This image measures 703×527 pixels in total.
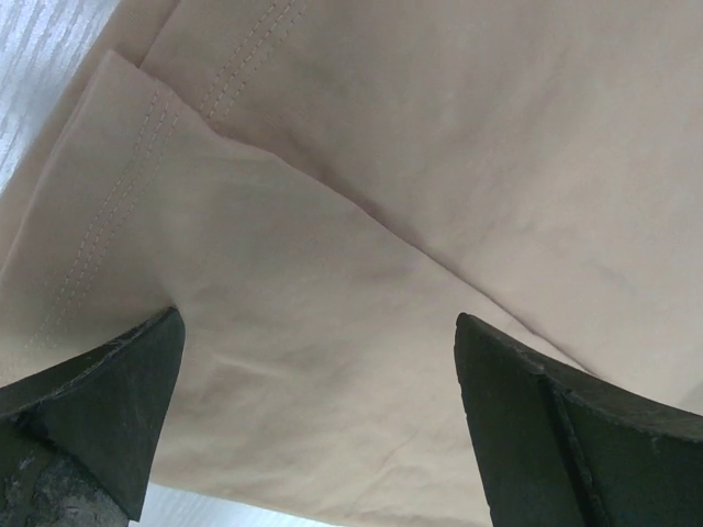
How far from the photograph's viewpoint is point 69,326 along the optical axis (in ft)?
0.45

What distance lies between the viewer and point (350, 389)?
194 millimetres

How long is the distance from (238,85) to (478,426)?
0.363 ft

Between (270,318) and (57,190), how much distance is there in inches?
2.99

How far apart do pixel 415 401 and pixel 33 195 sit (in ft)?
0.55

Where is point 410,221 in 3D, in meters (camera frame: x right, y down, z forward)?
(0.020, -0.014, 0.164)

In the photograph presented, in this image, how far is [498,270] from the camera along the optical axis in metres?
0.19

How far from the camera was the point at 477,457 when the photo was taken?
129 mm

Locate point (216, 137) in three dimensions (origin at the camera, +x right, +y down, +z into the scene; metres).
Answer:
(-0.037, -0.034, 0.128)

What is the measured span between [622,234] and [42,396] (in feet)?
0.70

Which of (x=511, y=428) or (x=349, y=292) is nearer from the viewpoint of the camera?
(x=511, y=428)

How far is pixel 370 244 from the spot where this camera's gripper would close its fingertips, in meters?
0.03

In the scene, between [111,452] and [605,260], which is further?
[605,260]

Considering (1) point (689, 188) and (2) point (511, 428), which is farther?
(1) point (689, 188)

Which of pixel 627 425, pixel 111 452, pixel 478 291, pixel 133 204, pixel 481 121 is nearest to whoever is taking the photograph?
pixel 627 425

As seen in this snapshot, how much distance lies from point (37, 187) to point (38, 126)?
16 mm

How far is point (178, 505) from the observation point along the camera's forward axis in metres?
0.19

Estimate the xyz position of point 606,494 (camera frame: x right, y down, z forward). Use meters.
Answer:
(0.039, 0.035, 0.073)

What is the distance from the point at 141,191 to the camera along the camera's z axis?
12.7 centimetres

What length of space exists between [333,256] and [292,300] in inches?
0.82

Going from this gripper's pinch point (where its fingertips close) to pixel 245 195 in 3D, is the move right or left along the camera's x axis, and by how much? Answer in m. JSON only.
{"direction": "left", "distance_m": 0.020}

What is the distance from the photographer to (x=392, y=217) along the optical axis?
161 millimetres

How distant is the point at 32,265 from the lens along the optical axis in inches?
4.94

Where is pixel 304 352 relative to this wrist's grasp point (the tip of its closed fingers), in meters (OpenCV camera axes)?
(-0.006, 0.014, 0.027)

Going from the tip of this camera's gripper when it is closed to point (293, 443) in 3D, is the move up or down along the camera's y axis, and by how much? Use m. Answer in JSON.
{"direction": "down", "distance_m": 0.057}

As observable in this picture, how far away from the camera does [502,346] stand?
11.6cm

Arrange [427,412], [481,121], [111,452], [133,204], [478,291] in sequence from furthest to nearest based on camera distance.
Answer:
[427,412] > [478,291] > [481,121] > [133,204] > [111,452]
